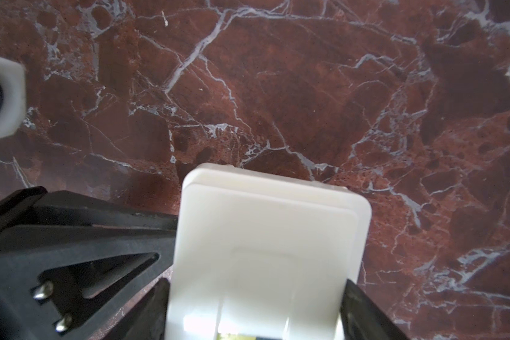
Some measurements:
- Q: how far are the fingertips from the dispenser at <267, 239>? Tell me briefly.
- 26mm in a straight line.
